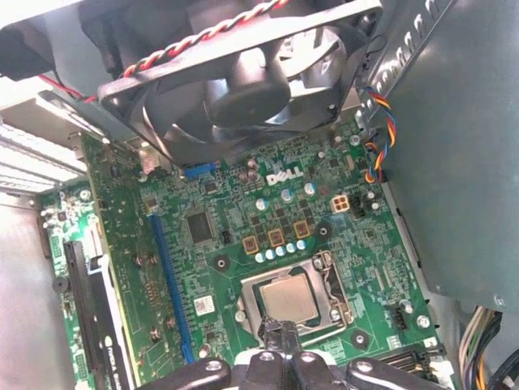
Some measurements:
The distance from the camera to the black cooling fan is 0.129 m.
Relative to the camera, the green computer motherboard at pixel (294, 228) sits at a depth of 0.223 m.
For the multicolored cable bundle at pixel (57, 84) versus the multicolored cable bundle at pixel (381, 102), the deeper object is the multicolored cable bundle at pixel (381, 102).
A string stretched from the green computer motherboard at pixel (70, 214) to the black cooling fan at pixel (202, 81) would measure 0.175 m.
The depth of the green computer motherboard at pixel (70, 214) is 0.241 m.
